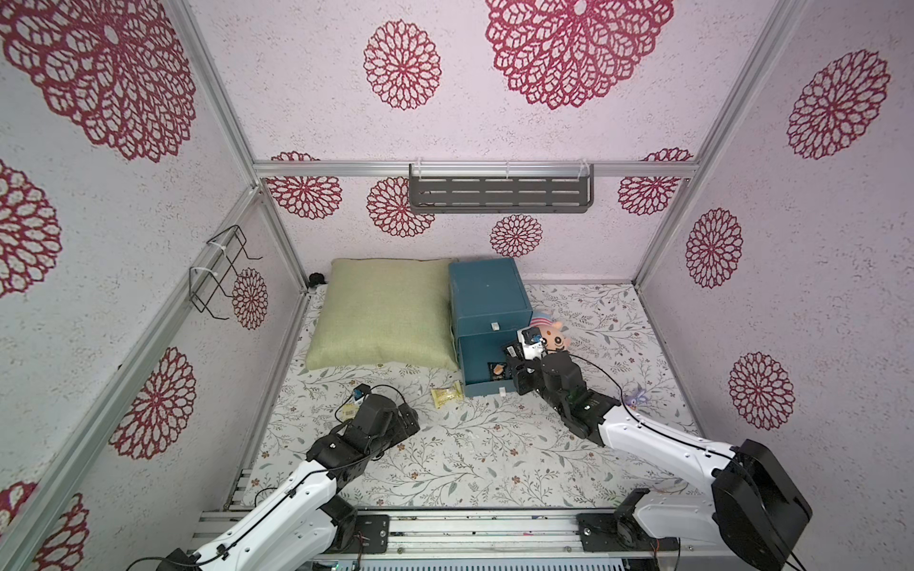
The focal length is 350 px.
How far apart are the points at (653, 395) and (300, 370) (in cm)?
99.6
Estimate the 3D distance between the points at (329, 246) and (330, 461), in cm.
79.2
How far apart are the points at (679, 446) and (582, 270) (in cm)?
85.5
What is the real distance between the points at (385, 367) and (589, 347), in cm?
61.2
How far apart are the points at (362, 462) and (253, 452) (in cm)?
46.1
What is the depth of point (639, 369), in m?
1.025
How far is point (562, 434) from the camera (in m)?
0.900
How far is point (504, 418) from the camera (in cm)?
92.5
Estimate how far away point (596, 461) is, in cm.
85.9
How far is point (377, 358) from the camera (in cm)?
96.2
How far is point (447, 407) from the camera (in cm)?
94.7
